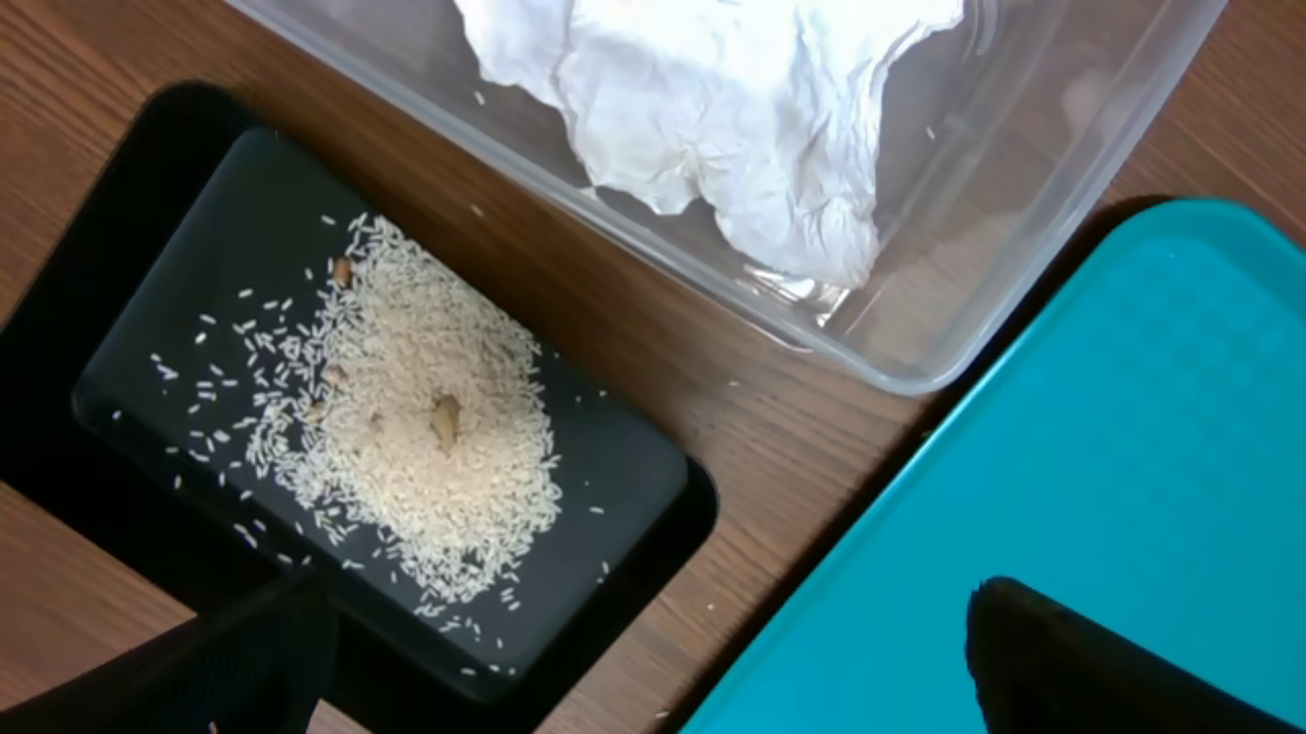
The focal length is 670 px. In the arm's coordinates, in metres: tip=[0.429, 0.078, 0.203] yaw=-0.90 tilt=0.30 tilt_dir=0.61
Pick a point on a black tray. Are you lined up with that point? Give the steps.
Black tray: at (92, 472)
Going straight down, the gripper lands at: (647, 374)
Gap right in the image ≈ -0.260 m
Gap up in the image ≈ -0.048 m
Image right, in the arm's axes = (cos(yaw), sin(yaw)) = (cos(-0.90), sin(-0.90)) = (0.622, -0.783)
Image up, in the arm's axes = (-sin(yaw), cos(yaw)) = (0.783, 0.622)
Move = gap right × image right + gap up × image up = -0.260 × (0.622, -0.783) + (-0.048) × (0.783, 0.622) = (-0.199, 0.174) m
Target = tip + move = (0.429, 0.078) + (-0.199, 0.174) = (0.230, 0.252) m
Distance to move = √((-0.199)² + 0.174²) = 0.264 m
Lined up (within 0.02 m)? 0.264 ≥ 0.02, so no
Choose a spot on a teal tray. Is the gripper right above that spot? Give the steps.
Teal tray: at (1104, 480)
Going straight down, the gripper lands at: (647, 374)
Gap right in the image ≈ 0.214 m
Gap up in the image ≈ -0.049 m
Image right, in the arm's axes = (cos(yaw), sin(yaw)) = (cos(-0.90), sin(-0.90)) = (0.622, -0.783)
Image up, in the arm's axes = (-sin(yaw), cos(yaw)) = (0.783, 0.622)
Move = gap right × image right + gap up × image up = 0.214 × (0.622, -0.783) + (-0.049) × (0.783, 0.622) = (0.095, -0.198) m
Target = tip + move = (0.429, 0.078) + (0.095, -0.198) = (0.524, -0.120) m
Distance to move = √(0.095² + (-0.198)²) = 0.220 m
Lined up (within 0.02 m)? 0.220 ≥ 0.02, so no
